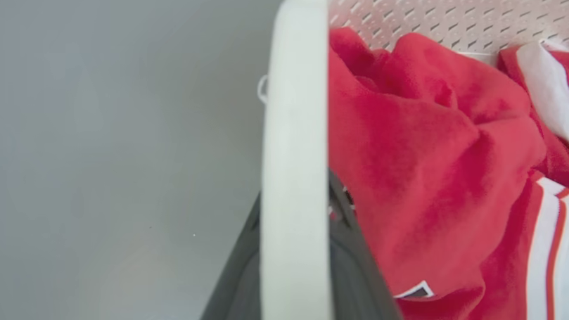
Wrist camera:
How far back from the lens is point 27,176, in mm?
217 mm
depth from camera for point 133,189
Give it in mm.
225 mm
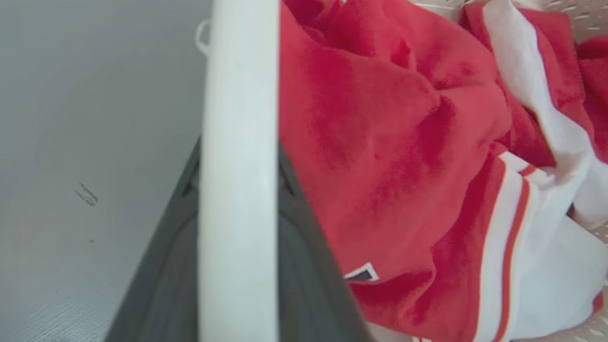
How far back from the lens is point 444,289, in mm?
173 mm
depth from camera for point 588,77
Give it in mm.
213 mm
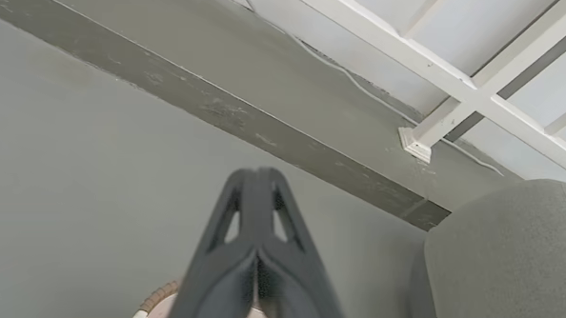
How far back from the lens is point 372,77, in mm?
1144 mm
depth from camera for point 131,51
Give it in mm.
713 mm
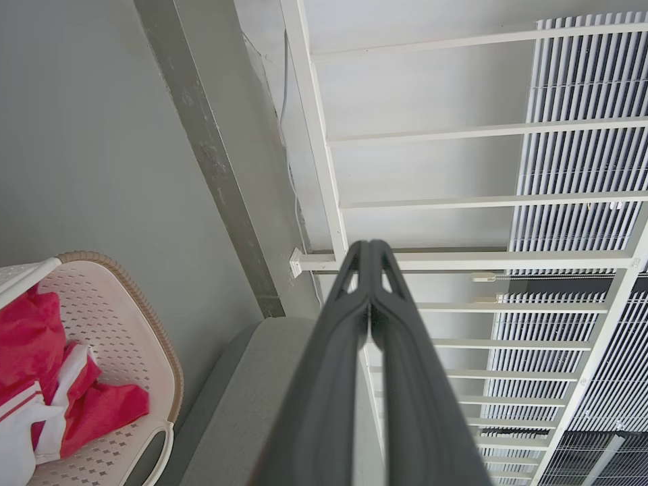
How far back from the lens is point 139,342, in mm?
475 mm
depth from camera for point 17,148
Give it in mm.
425 mm
